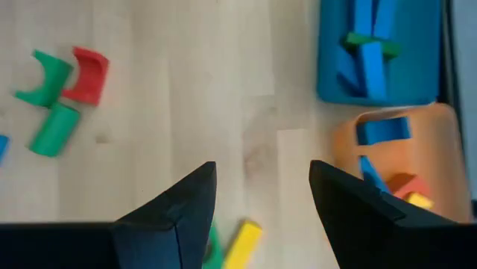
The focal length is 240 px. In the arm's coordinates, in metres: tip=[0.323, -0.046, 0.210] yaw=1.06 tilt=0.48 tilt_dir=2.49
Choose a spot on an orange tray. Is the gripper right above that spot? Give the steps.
Orange tray: pixel (394, 161)
Spot straight below the gripper: (234, 166)
Gap right in the picture ≈ 0.227 m
Gap up in the picture ≈ 0.007 m
Picture right, in the arm's axes = (cos(yaw), sin(yaw)) = (cos(1.06), sin(1.06)) = (0.489, 0.872)
Picture up, in the arm's axes = (-sin(yaw), cos(yaw)) = (-0.872, 0.489)
Move = gap right × picture right + gap up × picture up = 0.227 × (0.489, 0.872) + 0.007 × (-0.872, 0.489) = (0.105, 0.201) m
New position = tip + move = (0.323, -0.046) + (0.105, 0.201) = (0.428, 0.155) m
Length of the move = √(0.105² + 0.201²) = 0.227 m
Lined up (within 0.02 m)? 0.227 ≥ 0.02, so no
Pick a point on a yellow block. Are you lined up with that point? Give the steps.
Yellow block: pixel (240, 243)
Spot straight below the gripper: (234, 166)
Gap right in the picture ≈ 0.008 m
Gap up in the picture ≈ -0.094 m
Picture right, in the arm's axes = (cos(yaw), sin(yaw)) = (cos(1.06), sin(1.06)) = (0.489, 0.872)
Picture up, in the arm's axes = (-sin(yaw), cos(yaw)) = (-0.872, 0.489)
Move = gap right × picture right + gap up × picture up = 0.008 × (0.489, 0.872) + (-0.094) × (-0.872, 0.489) = (0.086, -0.039) m
New position = tip + move = (0.323, -0.046) + (0.086, -0.039) = (0.409, -0.085) m
Length of the move = √(0.086² + (-0.039)²) = 0.094 m
Lined up (within 0.02 m)? 0.094 ≥ 0.02, so no
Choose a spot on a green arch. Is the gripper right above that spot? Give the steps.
Green arch: pixel (54, 78)
Spot straight below the gripper: (234, 166)
Gap right in the picture ≈ -0.213 m
Gap up in the picture ≈ 0.102 m
Picture right, in the arm's axes = (cos(yaw), sin(yaw)) = (cos(1.06), sin(1.06)) = (0.489, 0.872)
Picture up, in the arm's axes = (-sin(yaw), cos(yaw)) = (-0.872, 0.489)
Move = gap right × picture right + gap up × picture up = -0.213 × (0.489, 0.872) + 0.102 × (-0.872, 0.489) = (-0.193, -0.136) m
New position = tip + move = (0.323, -0.046) + (-0.193, -0.136) = (0.130, -0.182) m
Length of the move = √((-0.193)² + (-0.136)²) = 0.236 m
Lined up (within 0.02 m)? 0.236 ≥ 0.02, so no
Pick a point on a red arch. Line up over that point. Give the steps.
Red arch: pixel (89, 75)
Spot straight below the gripper: (234, 166)
Gap right in the picture ≈ -0.180 m
Gap up in the picture ≈ 0.110 m
Picture right, in the arm's axes = (cos(yaw), sin(yaw)) = (cos(1.06), sin(1.06)) = (0.489, 0.872)
Picture up, in the arm's axes = (-sin(yaw), cos(yaw)) = (-0.872, 0.489)
Move = gap right × picture right + gap up × picture up = -0.180 × (0.489, 0.872) + 0.110 × (-0.872, 0.489) = (-0.184, -0.103) m
New position = tip + move = (0.323, -0.046) + (-0.184, -0.103) = (0.139, -0.149) m
Length of the move = √((-0.184)² + (-0.103)²) = 0.211 m
Already lined up (within 0.02 m)? 0.211 ≥ 0.02, so no
